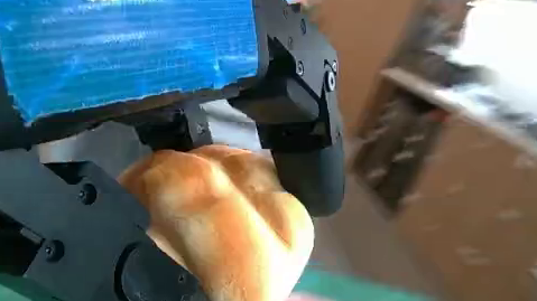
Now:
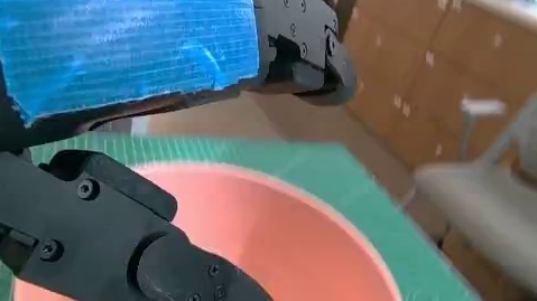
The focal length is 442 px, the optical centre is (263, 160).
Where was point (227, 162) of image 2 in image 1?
[311, 297]
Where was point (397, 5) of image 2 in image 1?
[474, 157]
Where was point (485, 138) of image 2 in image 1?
out of view
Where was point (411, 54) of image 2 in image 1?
[486, 207]
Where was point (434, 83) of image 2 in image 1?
[508, 240]
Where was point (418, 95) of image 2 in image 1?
[490, 250]
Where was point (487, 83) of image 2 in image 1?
out of view
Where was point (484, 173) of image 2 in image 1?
out of view
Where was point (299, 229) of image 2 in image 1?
out of view
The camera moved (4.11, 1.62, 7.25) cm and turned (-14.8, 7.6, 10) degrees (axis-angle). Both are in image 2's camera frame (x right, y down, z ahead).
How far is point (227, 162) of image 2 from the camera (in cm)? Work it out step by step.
Same point in image 1: (311, 297)
Lens distortion: small
Corrected for the turn = (311, 297) rotated by (14.8, -7.6, -10) degrees = (264, 174)
Parallax in x = 264 - 227 = 37 px
Pixels from centre = 264 - 263 = 1 px
Depth = (focal length · move right - pixels from centre · move ahead) / parallax = (442 · 4.11 - 1 · 7.25) / 37 = (1816.62 - 7.25) / 37 = 1809.37 / 37 = 48.9 cm
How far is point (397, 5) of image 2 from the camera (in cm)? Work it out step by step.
Same point in image 1: (474, 157)
Lens distortion: small
Corrected for the turn = (474, 157) rotated by (14.8, -7.6, -10) degrees = (400, 12)
Parallax in y = 12 - 5 = 7 px, too small to triangulate
Estimated depth ≈ 212.5 cm
